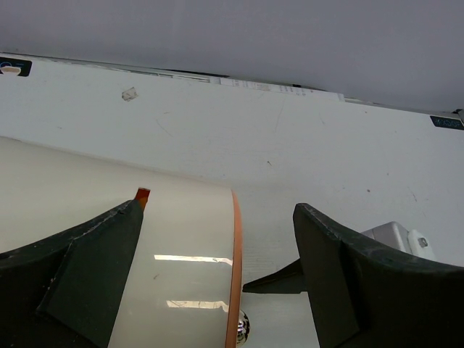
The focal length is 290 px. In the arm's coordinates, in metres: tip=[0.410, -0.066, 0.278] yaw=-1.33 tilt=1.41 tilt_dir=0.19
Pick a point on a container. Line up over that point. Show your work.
Container: pixel (182, 247)
Spot straight below the gripper: (207, 220)
Offset right in the picture ≈ -0.014 m
Offset up in the picture ≈ -0.018 m
Picture right, in the arm's axes = (cos(yaw), sin(yaw)) = (cos(-1.33), sin(-1.33)) = (0.238, -0.971)
Picture up, in the arm's axes = (-sin(yaw), cos(yaw)) = (0.971, 0.238)
Move = offset right · picture right + offset up · picture up = -0.014 · (0.238, -0.971) + (-0.018) · (0.971, 0.238) = (-0.021, 0.009) m
Goal = tip + move = (0.410, -0.066) + (-0.021, 0.009) = (0.389, -0.057) m
Distance to move = √((-0.021)² + 0.009²) = 0.023 m
Lined up to begin with (within 0.02 m)? 0.023 ≥ 0.02, so no
